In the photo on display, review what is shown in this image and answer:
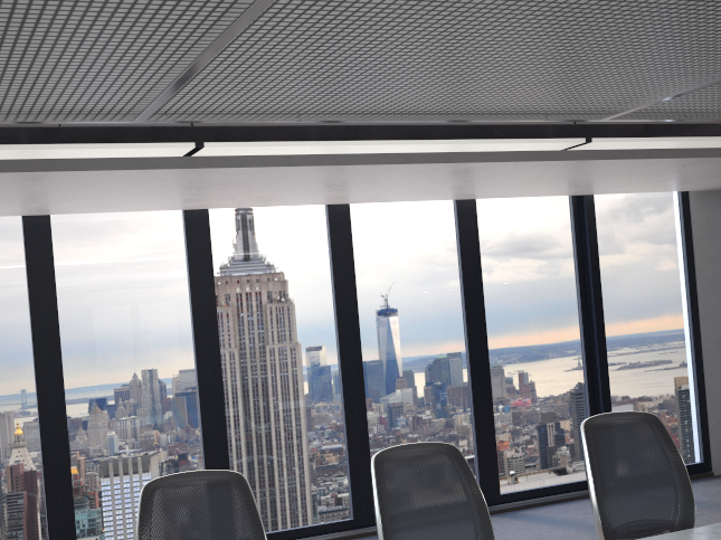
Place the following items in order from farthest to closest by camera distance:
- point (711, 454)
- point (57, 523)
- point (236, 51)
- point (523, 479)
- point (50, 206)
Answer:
point (711, 454), point (523, 479), point (57, 523), point (50, 206), point (236, 51)

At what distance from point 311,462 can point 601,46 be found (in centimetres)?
540

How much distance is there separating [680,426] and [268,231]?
13.7 ft

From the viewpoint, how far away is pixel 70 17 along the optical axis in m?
1.90

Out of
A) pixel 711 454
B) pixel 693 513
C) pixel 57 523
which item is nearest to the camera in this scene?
pixel 693 513

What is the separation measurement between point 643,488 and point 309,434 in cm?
355

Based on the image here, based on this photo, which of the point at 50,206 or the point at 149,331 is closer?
the point at 50,206

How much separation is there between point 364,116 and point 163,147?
1273 millimetres

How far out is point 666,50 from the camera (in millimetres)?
2680

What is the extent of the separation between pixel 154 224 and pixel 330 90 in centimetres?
458

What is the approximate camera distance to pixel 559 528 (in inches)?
291

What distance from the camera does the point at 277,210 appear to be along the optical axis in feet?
24.7

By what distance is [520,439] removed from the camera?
831 centimetres

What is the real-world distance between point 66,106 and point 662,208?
24.0 ft

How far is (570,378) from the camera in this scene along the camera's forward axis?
8.57m

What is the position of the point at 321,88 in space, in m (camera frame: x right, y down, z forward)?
(-0.11, -0.49, 2.71)

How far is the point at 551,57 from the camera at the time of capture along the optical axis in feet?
8.61

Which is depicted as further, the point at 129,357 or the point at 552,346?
the point at 552,346

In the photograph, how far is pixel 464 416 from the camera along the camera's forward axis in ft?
26.6

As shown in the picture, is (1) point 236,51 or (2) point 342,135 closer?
(1) point 236,51

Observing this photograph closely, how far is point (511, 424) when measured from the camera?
8.29 m

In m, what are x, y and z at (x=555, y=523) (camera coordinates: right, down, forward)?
(1.47, 1.92, 7.55)

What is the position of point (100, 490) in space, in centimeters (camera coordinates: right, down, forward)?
(-182, 154, 677)
